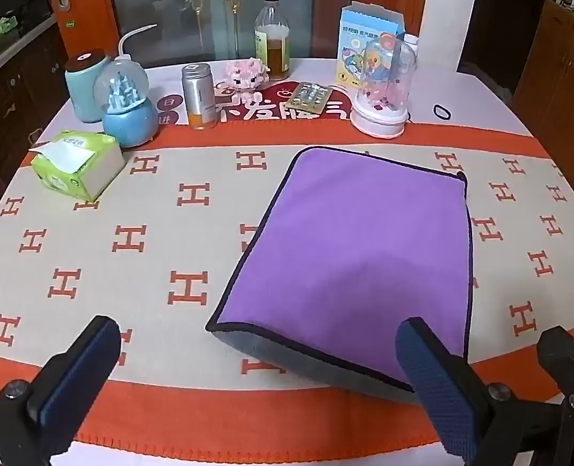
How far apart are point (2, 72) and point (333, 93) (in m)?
1.55

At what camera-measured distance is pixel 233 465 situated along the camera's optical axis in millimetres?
257

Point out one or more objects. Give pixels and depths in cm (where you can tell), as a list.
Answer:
- purple towel (350,250): 40.8 cm
- blue box (369,41)
- tablecloth (150,250): 40.0 cm
- bottle (273,38): 59.3 cm
- snow globe (128,111): 47.6 cm
- tissue pack (77,172): 39.9 cm

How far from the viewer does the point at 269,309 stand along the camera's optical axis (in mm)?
357

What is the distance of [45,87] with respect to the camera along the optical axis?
4.454 feet

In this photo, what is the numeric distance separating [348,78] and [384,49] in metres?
0.18

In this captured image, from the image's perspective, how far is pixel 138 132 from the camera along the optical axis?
50.3 cm

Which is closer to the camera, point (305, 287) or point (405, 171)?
point (305, 287)

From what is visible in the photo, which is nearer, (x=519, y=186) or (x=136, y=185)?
(x=136, y=185)

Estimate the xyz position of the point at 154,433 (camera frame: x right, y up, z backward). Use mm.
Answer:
(-128, -203, -268)

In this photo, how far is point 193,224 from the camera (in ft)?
1.40

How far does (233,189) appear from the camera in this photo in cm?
47.0

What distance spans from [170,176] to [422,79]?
0.67 metres

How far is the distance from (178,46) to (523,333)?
3.188 ft

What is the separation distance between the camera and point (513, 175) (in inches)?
20.87

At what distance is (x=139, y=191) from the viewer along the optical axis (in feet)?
1.51

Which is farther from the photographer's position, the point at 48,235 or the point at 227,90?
the point at 227,90

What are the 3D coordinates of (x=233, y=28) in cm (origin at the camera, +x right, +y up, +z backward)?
(-12.7, 53.2, -73.3)
